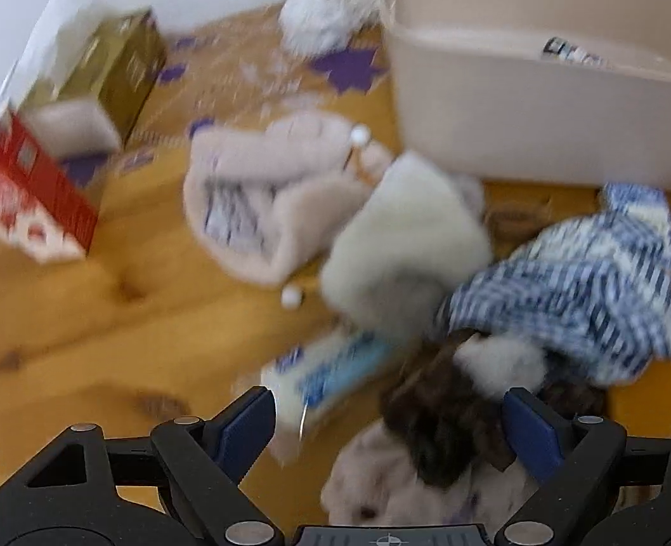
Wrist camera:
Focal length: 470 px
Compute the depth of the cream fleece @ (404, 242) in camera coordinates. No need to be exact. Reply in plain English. 22 centimetres, roughly.
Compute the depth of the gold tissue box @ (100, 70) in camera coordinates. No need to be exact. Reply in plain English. 34 centimetres, roughly.
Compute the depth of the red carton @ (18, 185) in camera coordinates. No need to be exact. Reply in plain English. 25 centimetres, roughly.
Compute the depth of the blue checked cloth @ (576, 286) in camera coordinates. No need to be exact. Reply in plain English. 19 centimetres, roughly.
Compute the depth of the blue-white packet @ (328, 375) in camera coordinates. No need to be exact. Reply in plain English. 24 centimetres, roughly.
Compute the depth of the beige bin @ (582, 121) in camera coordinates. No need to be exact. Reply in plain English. 23 centimetres, roughly.
